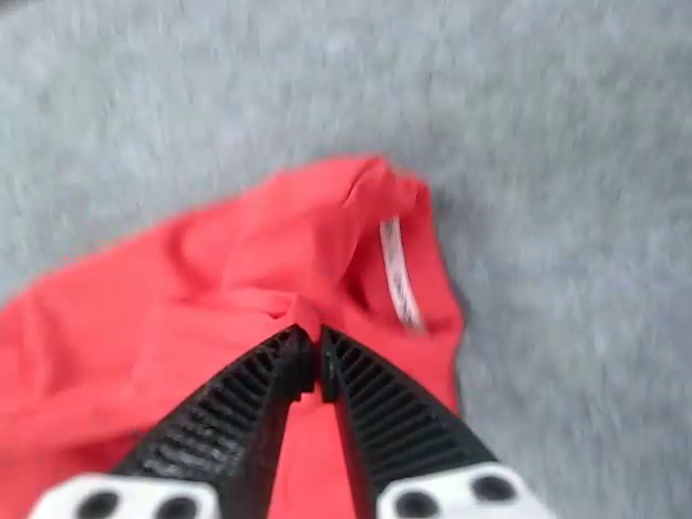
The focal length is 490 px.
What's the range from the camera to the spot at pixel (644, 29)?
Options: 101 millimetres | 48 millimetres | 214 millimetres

214 millimetres

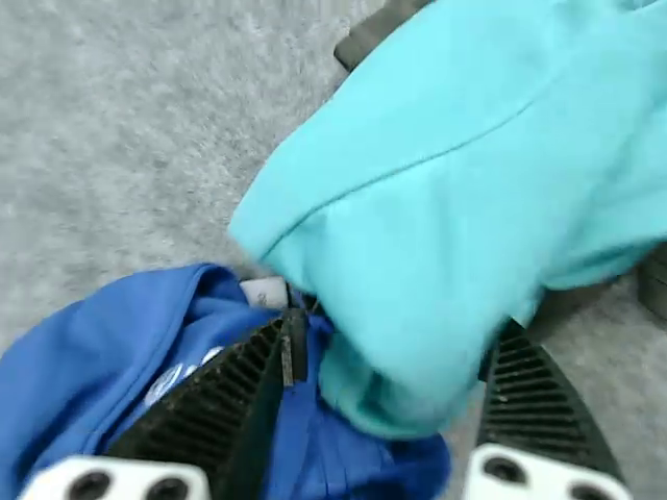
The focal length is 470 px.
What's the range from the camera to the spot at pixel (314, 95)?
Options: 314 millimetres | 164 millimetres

164 millimetres

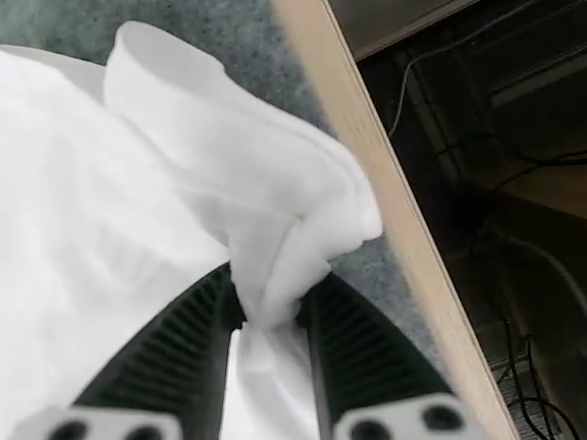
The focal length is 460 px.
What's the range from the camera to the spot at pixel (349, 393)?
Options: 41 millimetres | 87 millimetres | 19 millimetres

87 millimetres

